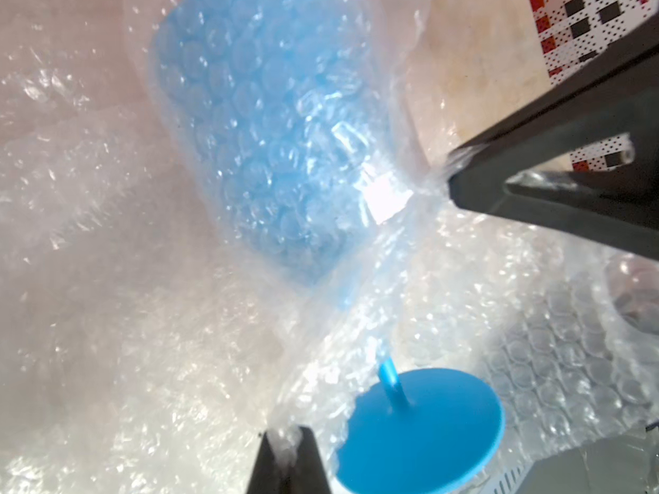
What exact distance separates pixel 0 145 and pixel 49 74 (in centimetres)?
3.8

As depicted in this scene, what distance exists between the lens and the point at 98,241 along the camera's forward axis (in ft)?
0.508

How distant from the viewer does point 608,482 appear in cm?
54.3

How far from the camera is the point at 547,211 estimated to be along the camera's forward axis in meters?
0.123

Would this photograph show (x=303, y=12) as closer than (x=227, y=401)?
Yes

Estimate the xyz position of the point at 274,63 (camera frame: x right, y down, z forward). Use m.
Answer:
(-0.017, -0.051, 0.104)

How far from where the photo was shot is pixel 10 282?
0.451 feet

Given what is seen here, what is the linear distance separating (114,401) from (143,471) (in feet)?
0.122

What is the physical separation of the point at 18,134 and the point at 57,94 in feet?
0.080

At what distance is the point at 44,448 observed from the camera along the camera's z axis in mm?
143

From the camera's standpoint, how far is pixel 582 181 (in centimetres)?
13.2

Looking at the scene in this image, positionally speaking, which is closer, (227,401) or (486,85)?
(227,401)

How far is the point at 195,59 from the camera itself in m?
0.105

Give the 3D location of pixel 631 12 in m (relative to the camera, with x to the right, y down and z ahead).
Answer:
(0.402, -0.298, 0.536)

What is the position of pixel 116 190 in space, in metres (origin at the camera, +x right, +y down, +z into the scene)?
(-0.103, -0.026, 0.159)

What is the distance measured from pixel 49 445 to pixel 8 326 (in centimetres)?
5.3

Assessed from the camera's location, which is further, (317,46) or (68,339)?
(68,339)

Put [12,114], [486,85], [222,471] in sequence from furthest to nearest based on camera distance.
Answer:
[486,85] → [222,471] → [12,114]

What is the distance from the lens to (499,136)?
123 mm

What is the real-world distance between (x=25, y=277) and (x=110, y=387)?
61 mm

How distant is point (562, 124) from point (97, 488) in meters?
0.227

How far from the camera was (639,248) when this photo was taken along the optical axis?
121mm

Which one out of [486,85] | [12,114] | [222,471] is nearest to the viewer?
[12,114]
